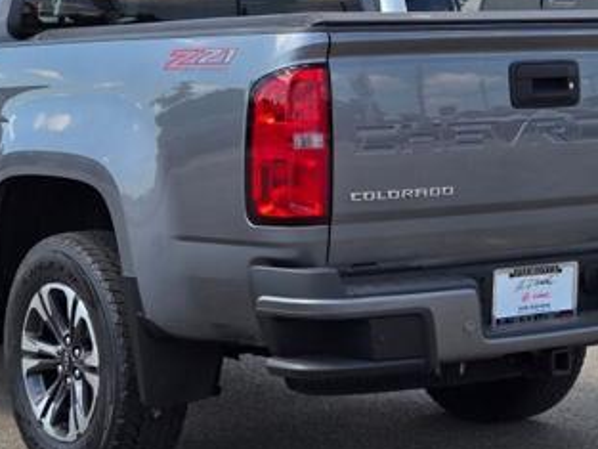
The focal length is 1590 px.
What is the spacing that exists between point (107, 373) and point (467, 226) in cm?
117

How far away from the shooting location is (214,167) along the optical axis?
14.4 feet

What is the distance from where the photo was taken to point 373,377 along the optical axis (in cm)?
429

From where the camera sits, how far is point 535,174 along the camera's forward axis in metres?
4.65

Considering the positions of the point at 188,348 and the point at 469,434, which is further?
the point at 469,434

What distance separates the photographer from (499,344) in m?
4.50

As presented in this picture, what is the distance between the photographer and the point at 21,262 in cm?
537

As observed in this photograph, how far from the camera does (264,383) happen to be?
21.7ft

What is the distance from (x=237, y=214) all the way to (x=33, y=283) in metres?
1.07

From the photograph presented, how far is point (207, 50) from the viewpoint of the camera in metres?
4.44

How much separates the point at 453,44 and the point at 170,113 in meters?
0.82

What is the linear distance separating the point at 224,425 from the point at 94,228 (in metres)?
1.08

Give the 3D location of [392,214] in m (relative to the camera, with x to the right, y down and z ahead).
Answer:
(0.26, -0.03, 4.36)

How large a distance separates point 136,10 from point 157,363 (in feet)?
5.49

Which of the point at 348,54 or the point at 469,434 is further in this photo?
the point at 469,434

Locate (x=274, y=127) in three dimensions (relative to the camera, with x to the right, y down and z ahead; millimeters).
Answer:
(-66, -260, 4247)

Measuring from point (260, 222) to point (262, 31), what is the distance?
0.52m

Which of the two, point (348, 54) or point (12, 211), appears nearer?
point (348, 54)

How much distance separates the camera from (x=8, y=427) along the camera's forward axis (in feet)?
19.2

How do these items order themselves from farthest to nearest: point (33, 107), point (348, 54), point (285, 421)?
point (285, 421) → point (33, 107) → point (348, 54)

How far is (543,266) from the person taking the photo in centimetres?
471

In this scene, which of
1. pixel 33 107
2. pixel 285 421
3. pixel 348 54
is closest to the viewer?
pixel 348 54

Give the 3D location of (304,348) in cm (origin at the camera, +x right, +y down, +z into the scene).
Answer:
(2, 34, 433)
